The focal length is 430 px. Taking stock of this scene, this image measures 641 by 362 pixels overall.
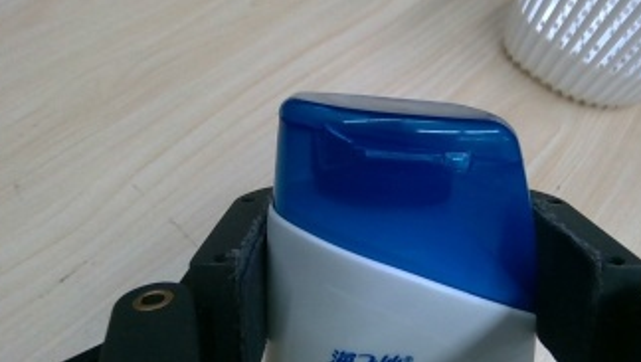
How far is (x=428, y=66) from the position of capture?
259mm

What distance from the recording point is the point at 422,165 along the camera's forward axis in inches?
2.88

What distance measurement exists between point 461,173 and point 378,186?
0.015m

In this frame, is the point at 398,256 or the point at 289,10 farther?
the point at 289,10

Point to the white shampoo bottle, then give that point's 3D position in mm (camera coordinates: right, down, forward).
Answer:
(398, 250), at (14, 12, 73)

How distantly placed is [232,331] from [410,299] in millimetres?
30

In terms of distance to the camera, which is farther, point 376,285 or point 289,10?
point 289,10

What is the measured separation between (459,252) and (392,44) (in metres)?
0.217

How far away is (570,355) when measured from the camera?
0.236 ft

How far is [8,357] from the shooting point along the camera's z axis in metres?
0.177

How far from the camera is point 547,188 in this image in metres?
0.222

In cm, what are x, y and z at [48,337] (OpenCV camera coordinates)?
(-10.9, 6.3, 18.1)

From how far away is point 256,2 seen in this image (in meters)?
0.276

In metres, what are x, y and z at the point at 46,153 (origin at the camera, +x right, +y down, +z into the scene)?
(-0.132, -0.013, 0.220)

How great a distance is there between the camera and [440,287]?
0.236ft

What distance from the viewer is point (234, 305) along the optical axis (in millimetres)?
70

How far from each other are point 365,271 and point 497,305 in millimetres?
25

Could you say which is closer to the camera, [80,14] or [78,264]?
[78,264]
